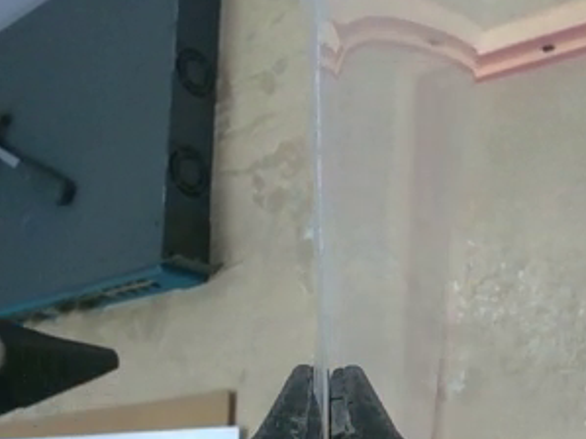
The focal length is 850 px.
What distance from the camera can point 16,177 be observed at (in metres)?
0.755

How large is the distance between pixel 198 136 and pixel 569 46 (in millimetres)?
282

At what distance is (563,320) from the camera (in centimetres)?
42.0

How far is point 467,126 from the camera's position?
49.5 centimetres

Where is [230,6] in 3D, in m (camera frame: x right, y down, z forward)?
(-0.048, -0.164, 0.683)

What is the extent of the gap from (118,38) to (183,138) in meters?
0.125

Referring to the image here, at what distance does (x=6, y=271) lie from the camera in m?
0.725

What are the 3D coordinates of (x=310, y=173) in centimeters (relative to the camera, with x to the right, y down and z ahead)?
(1.2, -3.0, 57.0)

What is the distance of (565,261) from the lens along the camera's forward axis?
0.428m

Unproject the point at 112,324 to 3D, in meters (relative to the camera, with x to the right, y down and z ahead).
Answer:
(-0.142, 0.084, 0.678)

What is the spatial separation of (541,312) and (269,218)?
219 mm

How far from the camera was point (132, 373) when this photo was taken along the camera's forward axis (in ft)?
2.112

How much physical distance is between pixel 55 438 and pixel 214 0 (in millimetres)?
370

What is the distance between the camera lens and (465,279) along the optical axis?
1.534 ft

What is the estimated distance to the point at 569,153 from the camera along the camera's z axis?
44.5cm

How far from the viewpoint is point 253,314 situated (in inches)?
22.55

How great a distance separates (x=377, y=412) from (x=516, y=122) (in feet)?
1.255
